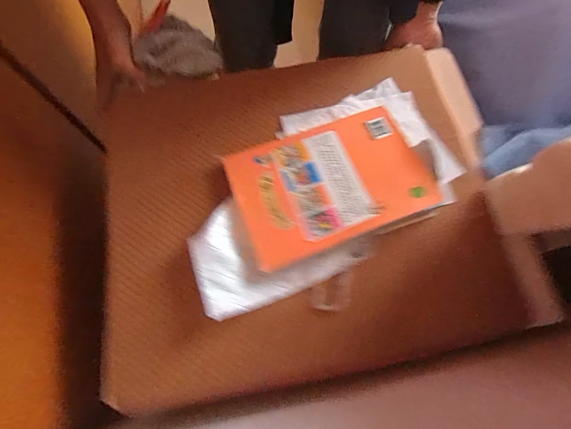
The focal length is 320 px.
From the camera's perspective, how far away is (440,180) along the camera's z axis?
0.354 metres

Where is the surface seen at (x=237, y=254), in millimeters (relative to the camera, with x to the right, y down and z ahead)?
(-50, 41, 330)

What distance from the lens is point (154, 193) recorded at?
0.369 m

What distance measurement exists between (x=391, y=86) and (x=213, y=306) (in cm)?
34.8

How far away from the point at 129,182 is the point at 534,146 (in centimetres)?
48.1

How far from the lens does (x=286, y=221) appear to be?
341 mm

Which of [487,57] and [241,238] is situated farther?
[487,57]

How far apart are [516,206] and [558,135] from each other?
0.123 m

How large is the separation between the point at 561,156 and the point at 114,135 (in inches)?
18.98

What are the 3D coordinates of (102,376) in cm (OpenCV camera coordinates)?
(-18.9, 16.7, 32.6)

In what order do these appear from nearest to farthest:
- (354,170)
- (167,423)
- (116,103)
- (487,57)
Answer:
(167,423) < (354,170) < (116,103) < (487,57)

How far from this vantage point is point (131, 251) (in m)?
0.340

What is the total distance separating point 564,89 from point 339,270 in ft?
1.213

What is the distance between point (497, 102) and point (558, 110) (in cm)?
7.7

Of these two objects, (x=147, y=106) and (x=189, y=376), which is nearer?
(x=189, y=376)

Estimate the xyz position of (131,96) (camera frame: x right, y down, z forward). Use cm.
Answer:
(-20.0, -15.3, 40.8)

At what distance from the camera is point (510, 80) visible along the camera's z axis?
0.448m

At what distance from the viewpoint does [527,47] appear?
1.419ft

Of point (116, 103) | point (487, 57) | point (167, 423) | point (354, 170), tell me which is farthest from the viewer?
point (487, 57)

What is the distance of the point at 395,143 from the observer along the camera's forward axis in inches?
14.68

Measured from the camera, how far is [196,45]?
419 mm

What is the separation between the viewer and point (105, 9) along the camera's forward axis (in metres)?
0.377
